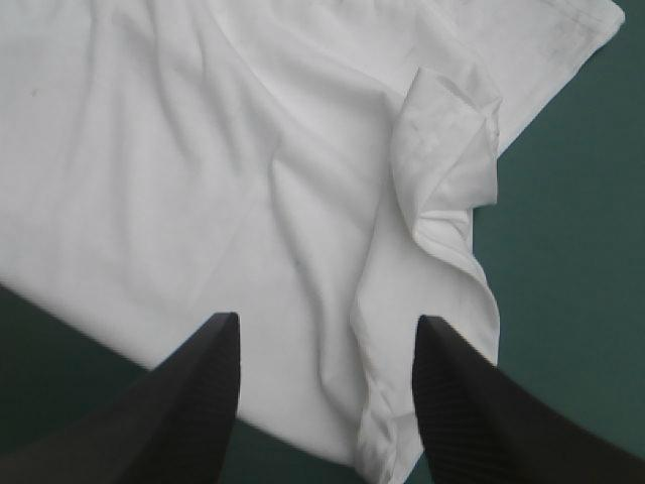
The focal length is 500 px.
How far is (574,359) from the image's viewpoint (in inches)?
10.45

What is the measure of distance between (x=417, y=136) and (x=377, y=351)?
12.6 cm

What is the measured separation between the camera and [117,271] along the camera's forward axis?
11.47 inches

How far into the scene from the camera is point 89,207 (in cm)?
30.1

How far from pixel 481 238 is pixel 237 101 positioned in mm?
166

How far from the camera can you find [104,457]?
64 millimetres

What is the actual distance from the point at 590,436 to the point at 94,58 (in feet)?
1.101

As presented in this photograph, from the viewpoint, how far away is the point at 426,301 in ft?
0.909

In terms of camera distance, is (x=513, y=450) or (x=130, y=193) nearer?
(x=513, y=450)

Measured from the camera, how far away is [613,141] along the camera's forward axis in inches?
11.24

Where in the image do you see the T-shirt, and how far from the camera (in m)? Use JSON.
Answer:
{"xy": [202, 171], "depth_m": 0.300}

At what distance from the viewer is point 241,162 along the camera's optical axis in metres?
0.299

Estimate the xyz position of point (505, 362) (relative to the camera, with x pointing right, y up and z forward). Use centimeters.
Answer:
(9.8, -7.7, 26.8)

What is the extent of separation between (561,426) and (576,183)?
0.239 meters

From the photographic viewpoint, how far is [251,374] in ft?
0.908

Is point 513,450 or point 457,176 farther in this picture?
point 457,176

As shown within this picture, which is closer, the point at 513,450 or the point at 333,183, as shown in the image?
the point at 513,450

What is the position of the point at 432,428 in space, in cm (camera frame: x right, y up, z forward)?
(2.3, -4.4, 10.5)
